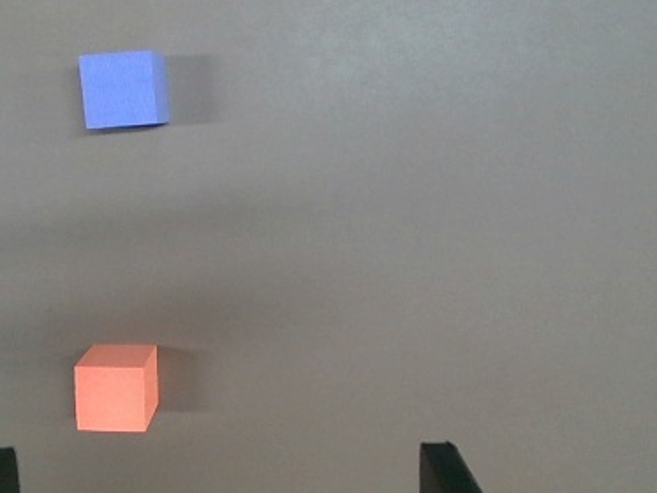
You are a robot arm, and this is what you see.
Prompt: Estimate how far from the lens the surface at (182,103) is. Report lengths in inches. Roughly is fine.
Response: 24 in.

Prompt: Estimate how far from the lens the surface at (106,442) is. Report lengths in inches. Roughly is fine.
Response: 26 in.

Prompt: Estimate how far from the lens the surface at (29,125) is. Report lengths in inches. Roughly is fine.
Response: 23 in.

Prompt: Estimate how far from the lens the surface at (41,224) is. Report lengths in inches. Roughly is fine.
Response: 24 in.

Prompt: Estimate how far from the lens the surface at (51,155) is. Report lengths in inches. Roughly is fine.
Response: 24 in.

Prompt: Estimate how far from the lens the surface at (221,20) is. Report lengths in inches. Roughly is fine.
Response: 23 in.

